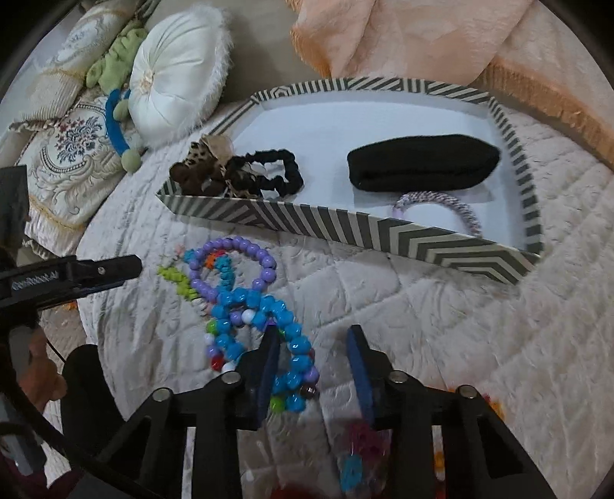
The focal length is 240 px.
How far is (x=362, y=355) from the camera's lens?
92mm

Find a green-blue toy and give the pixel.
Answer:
[114, 114]

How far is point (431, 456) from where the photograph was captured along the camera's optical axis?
0.041m

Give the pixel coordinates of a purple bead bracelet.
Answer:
(238, 264)

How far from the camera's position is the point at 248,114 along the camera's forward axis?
28.5cm

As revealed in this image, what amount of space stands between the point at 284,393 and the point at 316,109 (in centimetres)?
31.5

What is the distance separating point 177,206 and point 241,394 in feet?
0.691

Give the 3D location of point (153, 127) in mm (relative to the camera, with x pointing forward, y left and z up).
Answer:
(376, 351, 328)

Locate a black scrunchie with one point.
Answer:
(276, 172)

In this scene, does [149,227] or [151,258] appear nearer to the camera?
[151,258]

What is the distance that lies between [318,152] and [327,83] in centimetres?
13.7

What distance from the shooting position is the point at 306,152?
8.36 inches

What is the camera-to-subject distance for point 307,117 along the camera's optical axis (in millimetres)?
252

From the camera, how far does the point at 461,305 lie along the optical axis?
4.43 inches

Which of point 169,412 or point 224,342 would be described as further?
point 224,342

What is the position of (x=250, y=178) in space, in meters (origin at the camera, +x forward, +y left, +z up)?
(0.176, 0.047, 0.075)

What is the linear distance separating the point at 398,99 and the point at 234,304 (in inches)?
11.36

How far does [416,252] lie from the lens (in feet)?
0.405

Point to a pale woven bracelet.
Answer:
(456, 207)

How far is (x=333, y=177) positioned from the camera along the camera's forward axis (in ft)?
0.603

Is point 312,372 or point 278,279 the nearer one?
point 312,372

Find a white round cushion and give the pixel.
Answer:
(177, 73)

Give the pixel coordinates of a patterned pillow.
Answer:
(65,153)
